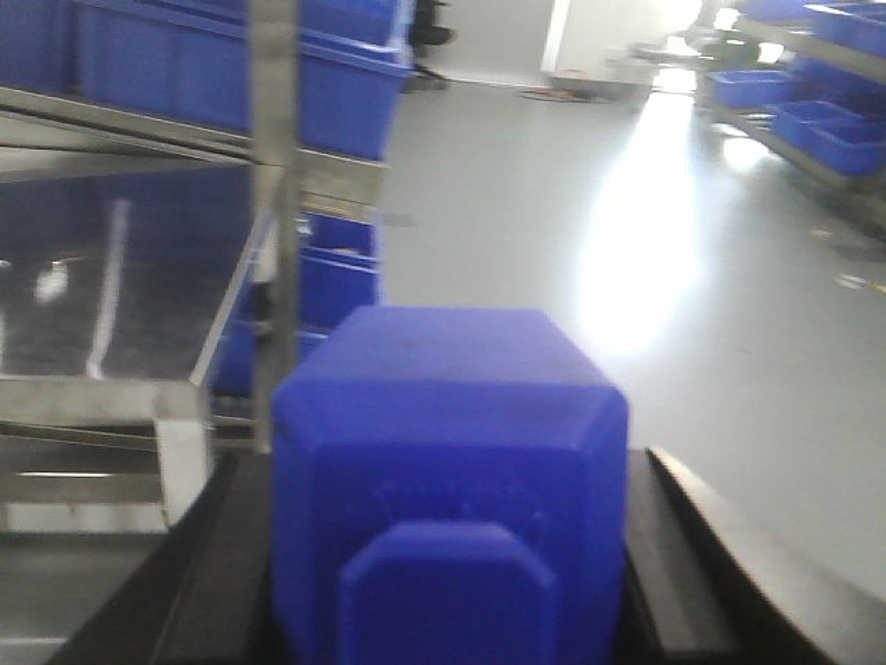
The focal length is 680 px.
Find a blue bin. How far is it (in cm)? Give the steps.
Pixel: (460, 419)
Opposite edges: (274, 486), (625, 486)
Size in pixels = 625 − 274 = 351 px
Real size ≈ 4.0 cm
Distance = focal length × real size ÷ size in pixels = 680 × 4.0 ÷ 351 = 7.7 cm
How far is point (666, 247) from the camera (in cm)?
329.0
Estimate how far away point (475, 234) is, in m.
3.248
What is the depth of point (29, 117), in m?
0.921
